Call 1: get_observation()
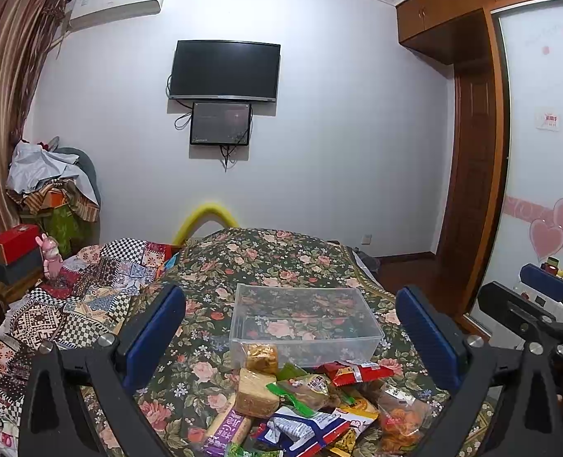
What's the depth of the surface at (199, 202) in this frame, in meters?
1.73 metres

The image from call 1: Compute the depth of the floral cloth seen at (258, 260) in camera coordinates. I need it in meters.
0.87 metres

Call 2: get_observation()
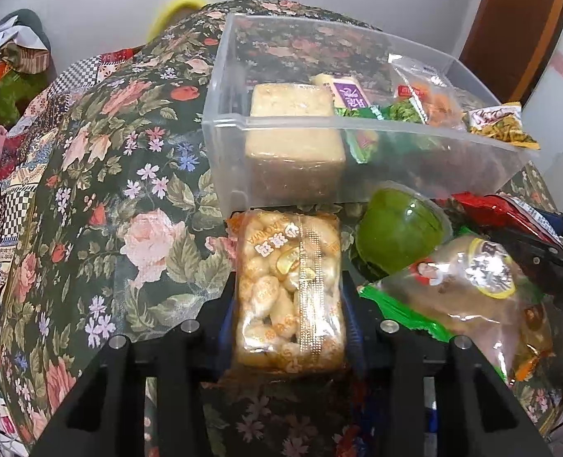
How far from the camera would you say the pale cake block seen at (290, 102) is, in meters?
0.15 metres

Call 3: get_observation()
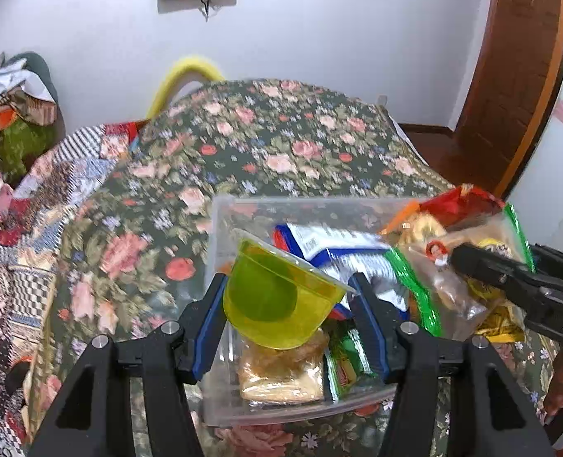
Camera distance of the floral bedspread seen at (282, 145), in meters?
0.48 metres

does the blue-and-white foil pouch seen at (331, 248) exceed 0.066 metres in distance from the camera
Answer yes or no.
yes

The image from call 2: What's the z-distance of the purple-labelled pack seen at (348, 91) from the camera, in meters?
0.19 metres

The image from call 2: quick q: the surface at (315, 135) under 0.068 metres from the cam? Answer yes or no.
no

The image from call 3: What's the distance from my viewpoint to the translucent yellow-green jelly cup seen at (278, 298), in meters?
0.09 metres

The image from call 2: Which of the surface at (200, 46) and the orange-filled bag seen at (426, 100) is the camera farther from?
the surface at (200, 46)

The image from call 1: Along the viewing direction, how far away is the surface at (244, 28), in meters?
1.39 metres

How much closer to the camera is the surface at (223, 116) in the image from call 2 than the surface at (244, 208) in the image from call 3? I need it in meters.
0.11 metres

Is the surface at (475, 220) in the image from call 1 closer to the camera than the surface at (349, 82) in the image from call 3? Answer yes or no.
no

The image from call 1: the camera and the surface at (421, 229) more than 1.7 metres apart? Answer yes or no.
yes

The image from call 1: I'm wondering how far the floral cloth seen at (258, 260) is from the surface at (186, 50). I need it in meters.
1.49 metres

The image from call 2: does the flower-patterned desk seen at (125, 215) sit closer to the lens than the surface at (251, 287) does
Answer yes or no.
no

